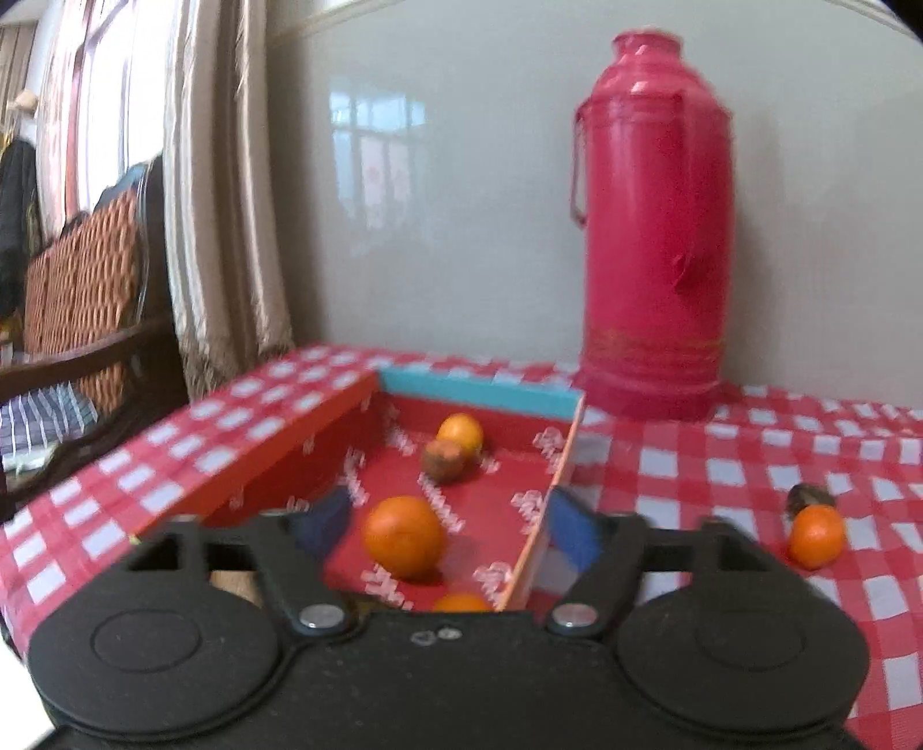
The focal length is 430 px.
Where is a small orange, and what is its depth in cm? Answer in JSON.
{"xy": [460, 433], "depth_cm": 30.3}
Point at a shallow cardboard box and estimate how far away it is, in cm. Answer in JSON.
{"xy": [478, 393], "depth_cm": 32.0}
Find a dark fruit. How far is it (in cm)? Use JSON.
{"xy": [808, 495], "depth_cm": 19.9}
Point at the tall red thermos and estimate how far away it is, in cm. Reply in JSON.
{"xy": [655, 230], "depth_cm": 29.3}
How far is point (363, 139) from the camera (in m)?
0.528
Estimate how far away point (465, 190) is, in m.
0.502
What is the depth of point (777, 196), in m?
0.341
